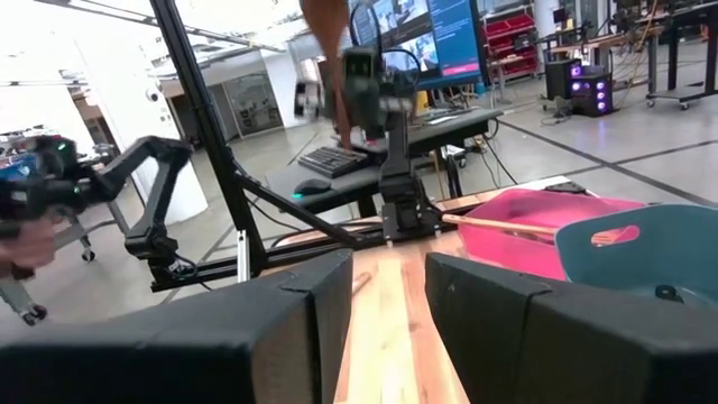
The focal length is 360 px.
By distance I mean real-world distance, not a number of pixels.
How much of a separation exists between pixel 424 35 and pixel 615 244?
2.818ft

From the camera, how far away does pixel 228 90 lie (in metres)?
5.06

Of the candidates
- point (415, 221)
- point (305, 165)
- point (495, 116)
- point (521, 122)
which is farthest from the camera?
point (521, 122)

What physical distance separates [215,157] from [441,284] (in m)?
0.76

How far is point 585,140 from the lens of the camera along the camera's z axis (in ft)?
12.34

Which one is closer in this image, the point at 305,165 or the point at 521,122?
the point at 305,165

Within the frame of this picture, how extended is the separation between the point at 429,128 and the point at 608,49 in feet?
15.58

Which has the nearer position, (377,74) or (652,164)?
(377,74)

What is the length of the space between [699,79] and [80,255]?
7642mm

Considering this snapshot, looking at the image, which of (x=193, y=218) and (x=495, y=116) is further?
(x=193, y=218)

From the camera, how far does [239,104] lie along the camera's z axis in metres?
5.11

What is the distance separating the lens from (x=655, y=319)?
0.05 m

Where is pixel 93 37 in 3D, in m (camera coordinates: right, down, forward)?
(-2.634, -1.646, 3.558)

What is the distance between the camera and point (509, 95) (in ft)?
17.98

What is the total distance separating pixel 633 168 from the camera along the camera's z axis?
2.86 m

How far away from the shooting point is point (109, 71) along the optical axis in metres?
3.65

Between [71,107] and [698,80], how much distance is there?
7.50m

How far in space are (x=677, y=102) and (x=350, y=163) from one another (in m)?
4.79

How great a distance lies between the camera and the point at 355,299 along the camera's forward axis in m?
0.65

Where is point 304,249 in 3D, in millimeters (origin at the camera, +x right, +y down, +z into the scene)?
(-133, 111, 877)

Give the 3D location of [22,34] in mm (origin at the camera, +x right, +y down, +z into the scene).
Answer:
(-3756, -1892, 4027)

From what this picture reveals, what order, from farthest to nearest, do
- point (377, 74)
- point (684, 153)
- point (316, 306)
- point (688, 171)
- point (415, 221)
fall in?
point (684, 153) > point (688, 171) > point (415, 221) > point (377, 74) > point (316, 306)

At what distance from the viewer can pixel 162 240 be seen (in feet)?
2.79
